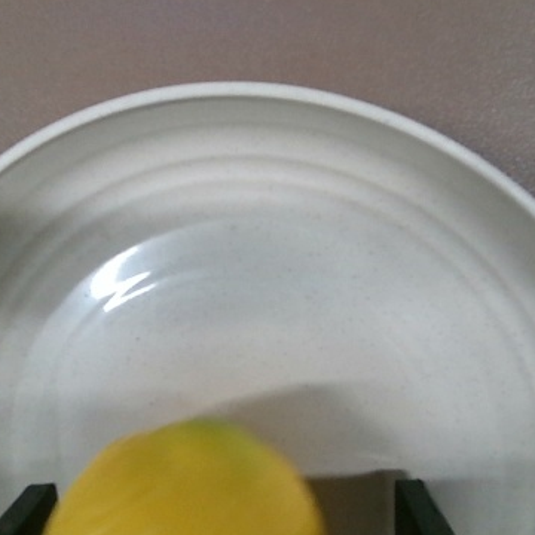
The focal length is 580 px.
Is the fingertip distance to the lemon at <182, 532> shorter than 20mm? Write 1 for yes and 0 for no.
0
